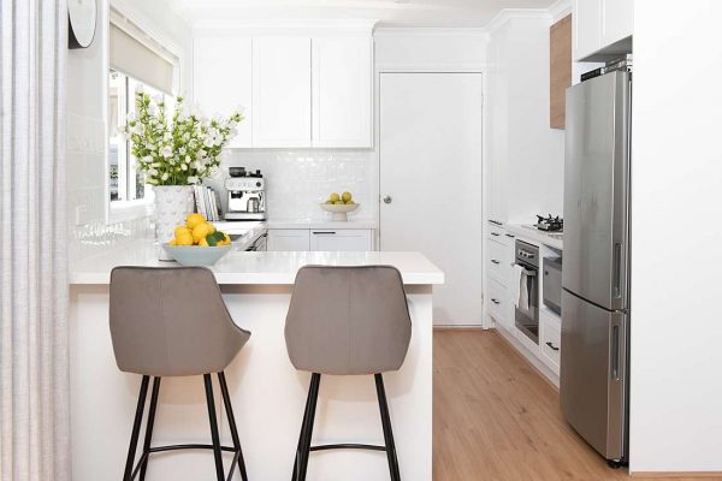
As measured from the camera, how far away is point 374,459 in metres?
2.92

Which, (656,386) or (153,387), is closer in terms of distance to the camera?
(153,387)

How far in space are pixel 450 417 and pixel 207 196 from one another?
8.57ft

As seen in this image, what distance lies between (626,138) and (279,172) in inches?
144

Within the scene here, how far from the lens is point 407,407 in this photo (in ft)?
9.48

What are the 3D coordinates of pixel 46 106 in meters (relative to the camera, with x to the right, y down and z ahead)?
(-1.04, -0.44, 2.42)

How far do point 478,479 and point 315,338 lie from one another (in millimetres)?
1239

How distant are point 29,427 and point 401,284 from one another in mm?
1274

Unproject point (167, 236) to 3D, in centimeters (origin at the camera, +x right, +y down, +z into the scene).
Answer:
(-93, -2, 352)

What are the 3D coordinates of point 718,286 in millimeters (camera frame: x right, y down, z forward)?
(1560, 202, 3199)

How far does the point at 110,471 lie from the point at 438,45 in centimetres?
466

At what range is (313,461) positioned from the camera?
2926 millimetres

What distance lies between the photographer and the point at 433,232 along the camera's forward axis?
6.46 m

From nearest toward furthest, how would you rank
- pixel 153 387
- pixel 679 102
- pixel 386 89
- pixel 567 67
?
pixel 153 387 < pixel 679 102 < pixel 567 67 < pixel 386 89

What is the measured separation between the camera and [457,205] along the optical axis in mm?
6457

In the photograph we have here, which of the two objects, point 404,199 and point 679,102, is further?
point 404,199

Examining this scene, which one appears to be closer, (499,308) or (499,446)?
(499,446)

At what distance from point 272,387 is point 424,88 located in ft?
13.4

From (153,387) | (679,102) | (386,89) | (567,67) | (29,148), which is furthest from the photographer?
(386,89)

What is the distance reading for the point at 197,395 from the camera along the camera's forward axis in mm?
2877

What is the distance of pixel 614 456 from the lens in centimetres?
330

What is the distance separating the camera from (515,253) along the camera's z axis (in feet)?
17.7

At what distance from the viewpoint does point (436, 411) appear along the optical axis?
4.18m
